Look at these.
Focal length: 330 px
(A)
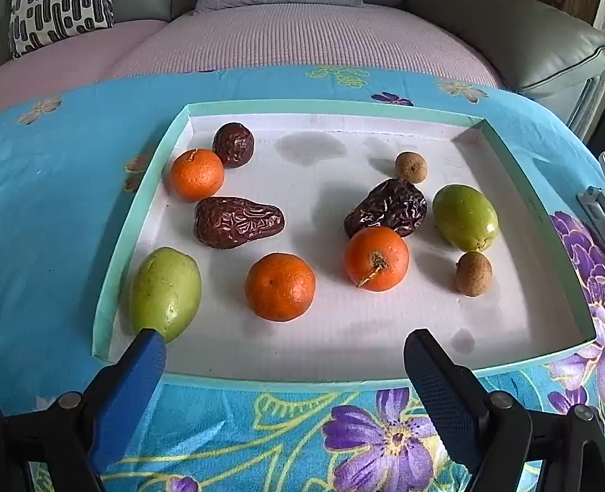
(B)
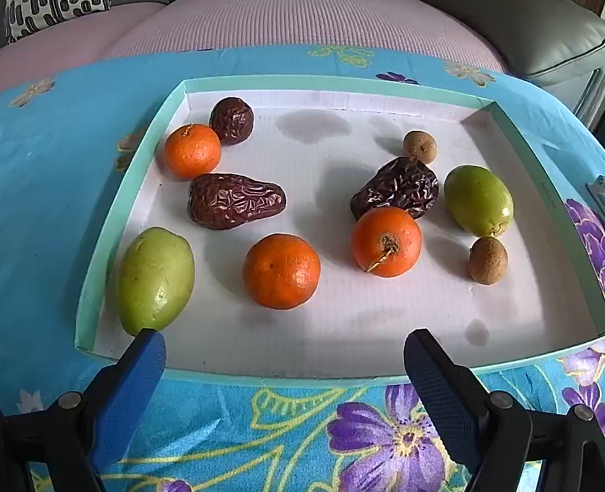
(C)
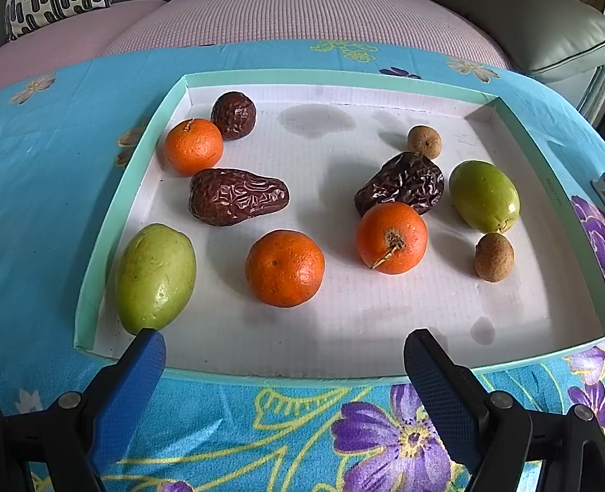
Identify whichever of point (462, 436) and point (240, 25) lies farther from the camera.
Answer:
Point (240, 25)
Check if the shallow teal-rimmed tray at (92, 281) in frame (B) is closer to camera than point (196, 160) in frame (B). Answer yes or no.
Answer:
Yes
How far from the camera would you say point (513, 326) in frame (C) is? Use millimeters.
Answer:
~153 millimetres
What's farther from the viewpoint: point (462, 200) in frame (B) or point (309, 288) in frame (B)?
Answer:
Point (462, 200) in frame (B)
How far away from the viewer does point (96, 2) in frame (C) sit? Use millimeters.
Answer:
~552 millimetres
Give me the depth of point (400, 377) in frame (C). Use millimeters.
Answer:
~126 millimetres
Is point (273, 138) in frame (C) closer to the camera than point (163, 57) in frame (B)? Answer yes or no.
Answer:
Yes
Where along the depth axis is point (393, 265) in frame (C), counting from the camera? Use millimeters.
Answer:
~151 millimetres
